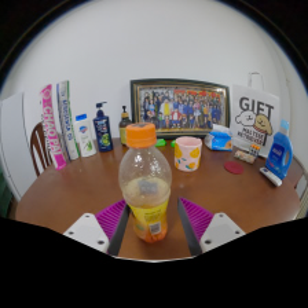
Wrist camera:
Which of the two, the small yellow patterned cup at (188, 153) or the dark blue pump bottle at (103, 129), is further from the camera?
the dark blue pump bottle
need distance the wooden table at (76, 186) to the dark blue pump bottle at (103, 129)
[mm] A rough figure will do.
290 millimeters
The small yellow patterned cup at (188, 153) is how far from pixel (77, 187) in mm? A rough figure will do.
386 millimeters
